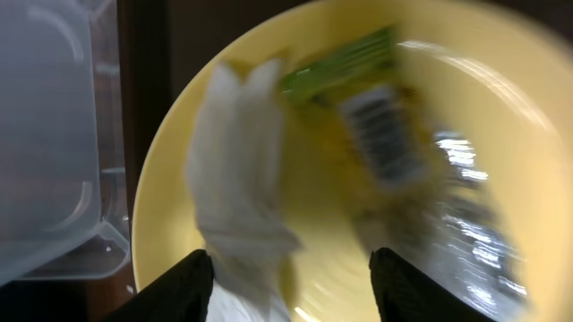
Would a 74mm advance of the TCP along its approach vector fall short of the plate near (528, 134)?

no

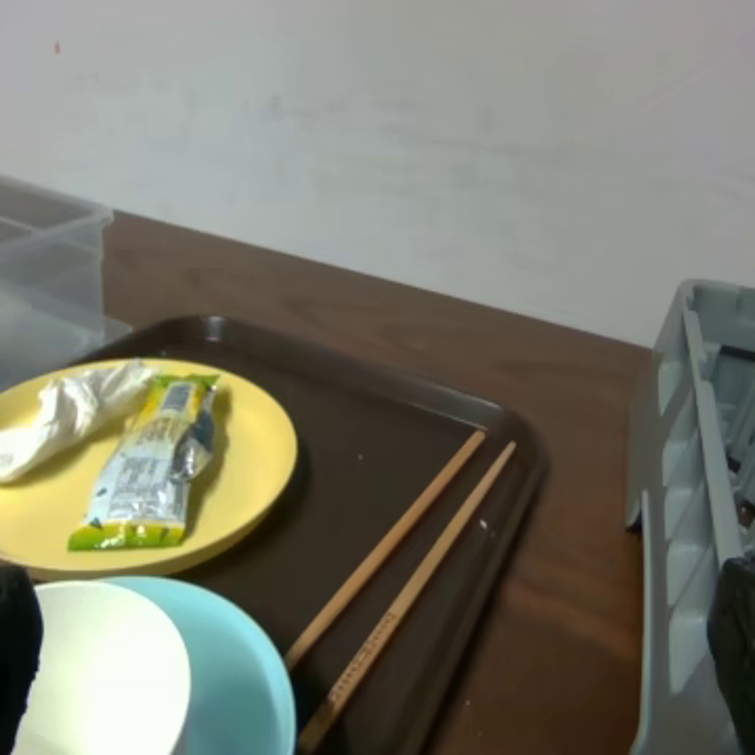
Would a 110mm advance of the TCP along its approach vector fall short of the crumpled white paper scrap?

yes

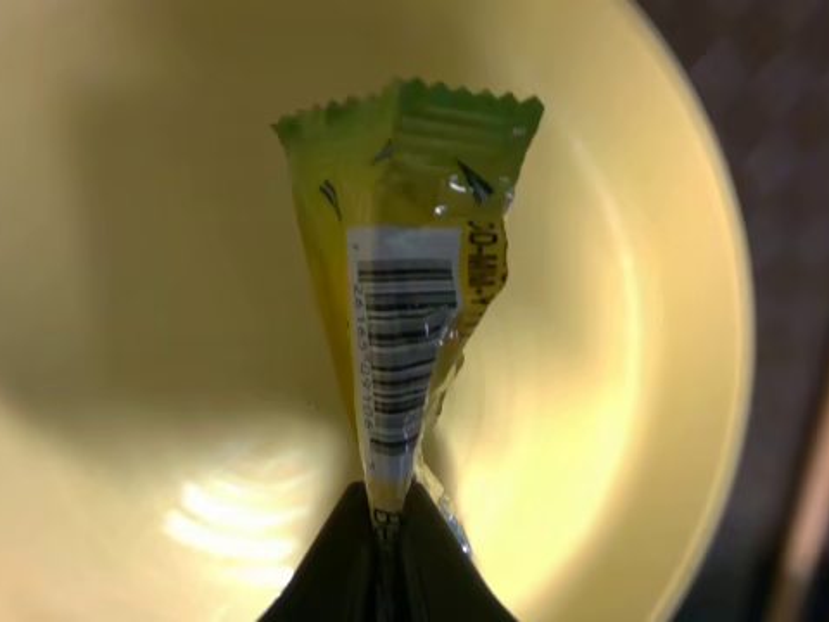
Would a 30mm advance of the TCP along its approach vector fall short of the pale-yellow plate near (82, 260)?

no

